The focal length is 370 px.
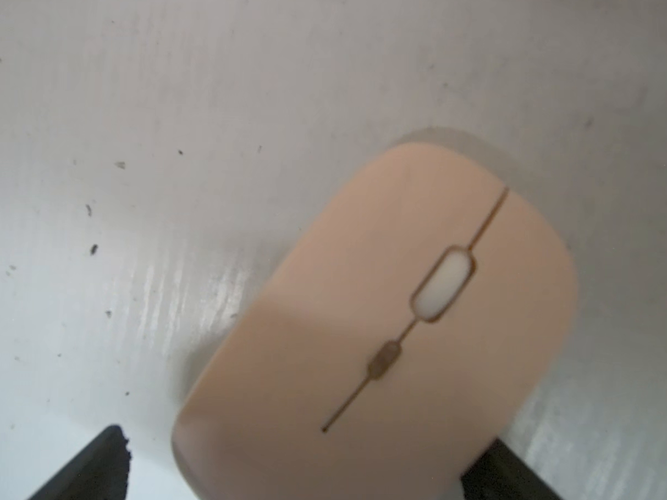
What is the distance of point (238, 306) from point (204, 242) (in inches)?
0.84

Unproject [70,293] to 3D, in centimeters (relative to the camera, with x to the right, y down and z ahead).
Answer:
(-9.0, 1.4, 11.5)

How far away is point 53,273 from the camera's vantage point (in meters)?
0.114

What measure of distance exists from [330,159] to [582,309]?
7.6 centimetres

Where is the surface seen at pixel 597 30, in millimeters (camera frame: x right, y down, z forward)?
(63, -50, 99)

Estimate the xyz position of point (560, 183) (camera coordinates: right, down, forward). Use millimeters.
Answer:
(56, -16, 104)

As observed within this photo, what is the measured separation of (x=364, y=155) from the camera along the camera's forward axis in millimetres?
104

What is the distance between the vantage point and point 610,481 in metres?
0.113

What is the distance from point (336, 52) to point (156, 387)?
0.113m

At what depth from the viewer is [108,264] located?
113 mm

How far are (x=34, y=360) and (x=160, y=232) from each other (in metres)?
0.067

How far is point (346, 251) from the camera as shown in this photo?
99mm

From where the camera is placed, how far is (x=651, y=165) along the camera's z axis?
102 mm

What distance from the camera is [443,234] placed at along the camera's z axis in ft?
0.285

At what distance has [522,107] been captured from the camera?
102 millimetres

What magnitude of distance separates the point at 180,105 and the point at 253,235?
0.043 m

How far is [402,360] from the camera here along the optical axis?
89 millimetres

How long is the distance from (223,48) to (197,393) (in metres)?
0.094
